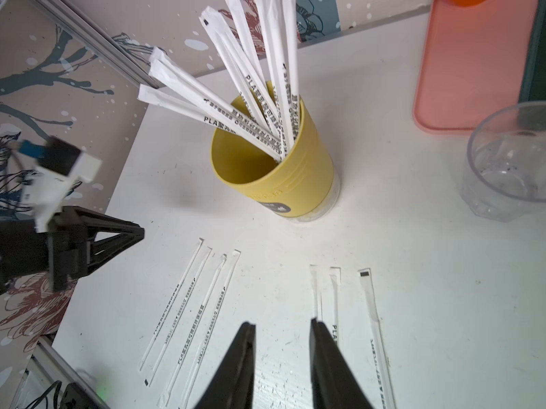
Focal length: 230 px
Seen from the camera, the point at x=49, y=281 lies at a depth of 24.7 cm.
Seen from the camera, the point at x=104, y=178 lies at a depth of 70.6 cm.
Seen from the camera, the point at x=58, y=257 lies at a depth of 24.5 cm.
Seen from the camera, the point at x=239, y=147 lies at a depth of 29.1 cm.
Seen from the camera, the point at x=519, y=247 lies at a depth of 22.7 cm.
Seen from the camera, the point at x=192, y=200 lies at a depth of 49.0 cm.
